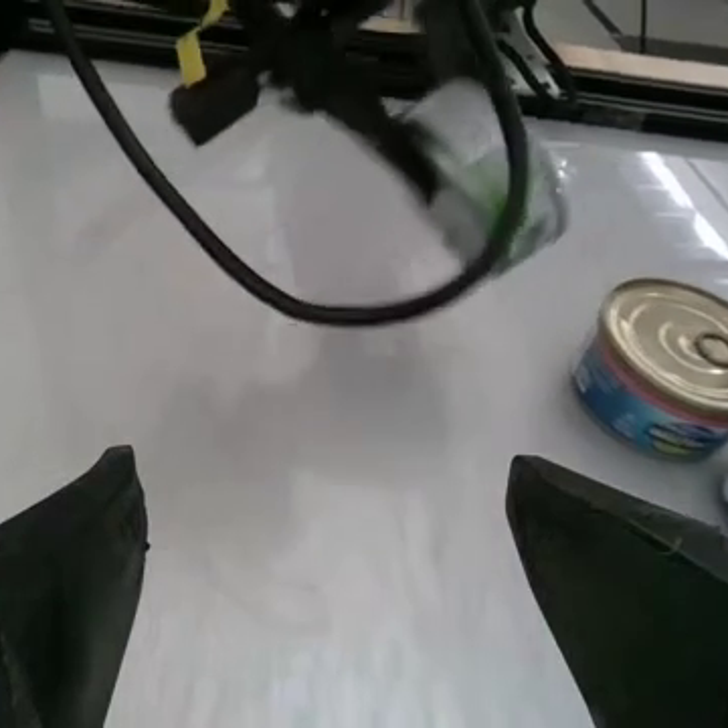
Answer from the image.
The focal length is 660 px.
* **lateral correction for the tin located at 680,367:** Right.
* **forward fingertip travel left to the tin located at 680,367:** 18.1 cm.
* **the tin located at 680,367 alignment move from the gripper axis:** 17.3 cm right; 4.7 cm down.
